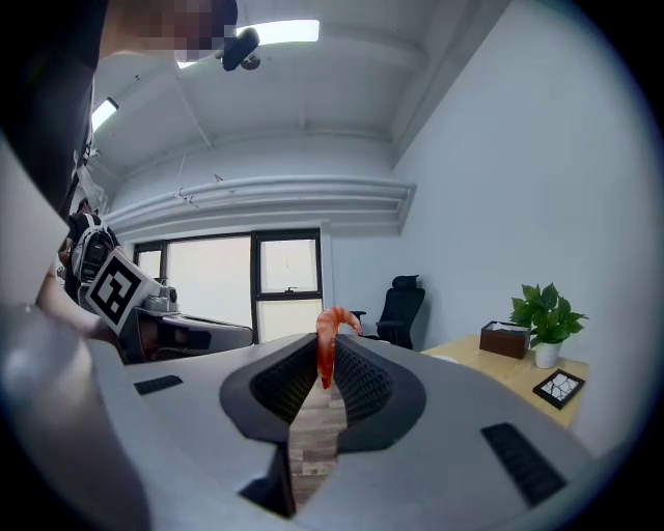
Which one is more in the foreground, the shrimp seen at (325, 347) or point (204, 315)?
Going with the shrimp seen at (325, 347).
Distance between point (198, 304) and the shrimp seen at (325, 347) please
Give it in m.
It comes to 2.700 m.
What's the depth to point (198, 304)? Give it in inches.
I'd say 74.4 in.
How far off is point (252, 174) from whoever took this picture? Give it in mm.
1740 mm from the camera.
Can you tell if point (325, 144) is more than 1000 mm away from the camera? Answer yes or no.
Yes.
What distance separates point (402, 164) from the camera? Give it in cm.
169.0 cm, roughly.
